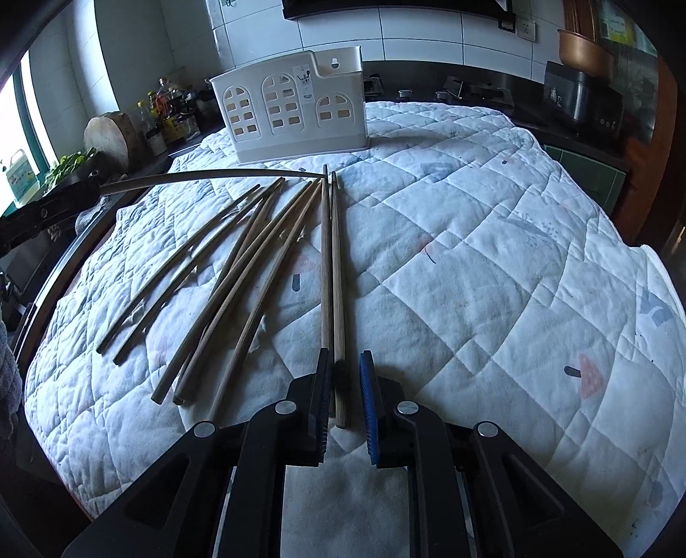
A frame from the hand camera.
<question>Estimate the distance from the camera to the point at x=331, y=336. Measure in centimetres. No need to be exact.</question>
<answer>14 cm</answer>
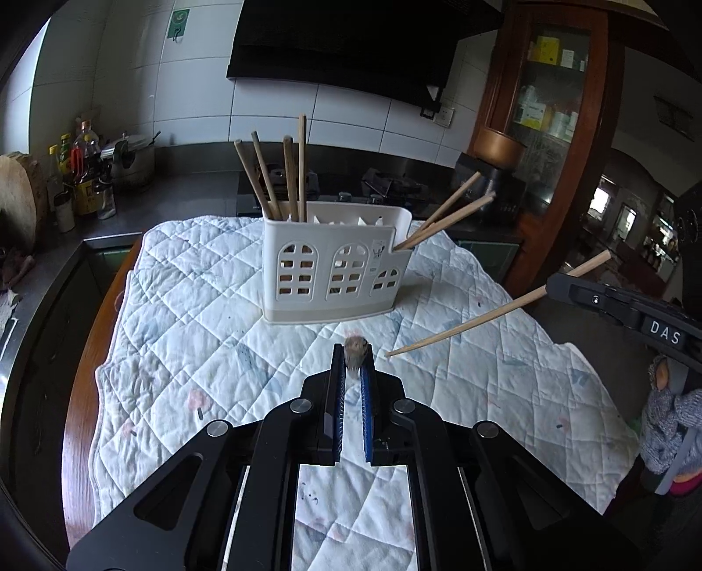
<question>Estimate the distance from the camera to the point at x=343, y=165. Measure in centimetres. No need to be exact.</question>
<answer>108 cm</answer>
